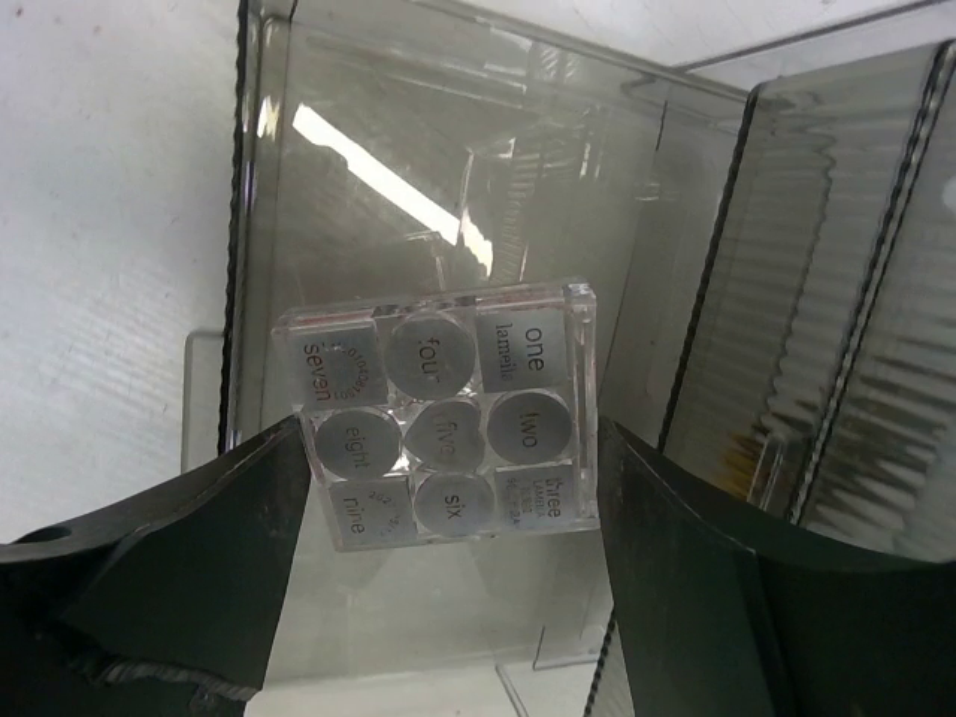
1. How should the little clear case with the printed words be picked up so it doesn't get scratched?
Gently, by its edges
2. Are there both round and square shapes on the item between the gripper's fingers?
Yes, it has both round and square shapes.
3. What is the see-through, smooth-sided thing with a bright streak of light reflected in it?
A clear plastic bin
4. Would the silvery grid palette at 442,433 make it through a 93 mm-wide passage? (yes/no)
Yes
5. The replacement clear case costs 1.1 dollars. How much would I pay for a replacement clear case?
1.1 dollars
